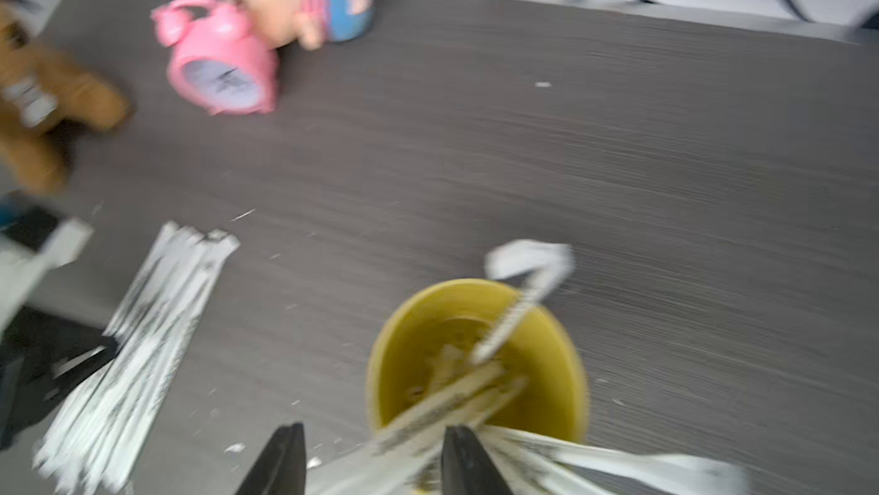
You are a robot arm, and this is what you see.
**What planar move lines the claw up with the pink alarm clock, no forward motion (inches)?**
Correction is 6.6 in left and 0.3 in up.

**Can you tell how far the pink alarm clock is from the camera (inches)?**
Its depth is about 17.5 in.

